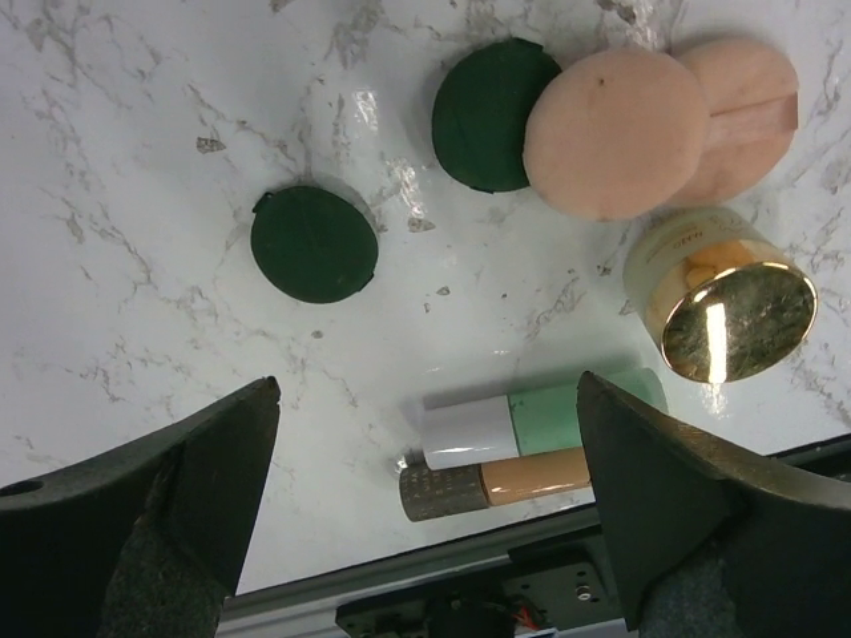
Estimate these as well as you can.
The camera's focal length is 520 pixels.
Which is horizontally closer to the image's right edge, the gold-lidded jar at x=717, y=294 or the mint-green tube at x=567, y=415?
=> the gold-lidded jar
Does the gold-lidded jar at x=717, y=294 come after or before the image centre in a right-to-left scan?
=> before
Going from the bottom of the image toward the top, which do you get to later: the mint-green tube at x=567, y=415 or the gold-lidded jar at x=717, y=294?
=> the gold-lidded jar
If this were one lens of a stereo pair, which would show the smaller disparity between left and right images: the tan tube at x=528, y=476 or the gold-lidded jar at x=717, y=294?
=> the tan tube
If this photo were printed and then turned round through a half circle, which side would the mint-green tube at x=567, y=415 be on, right or left?
=> left
First claim: the gold-lidded jar at x=717, y=294 is not nearer the camera than the tan tube at x=528, y=476. Second claim: the tan tube at x=528, y=476 is not nearer the camera than the gold-lidded jar at x=717, y=294. Which is mistaken, the first claim or the second claim?
=> the first claim
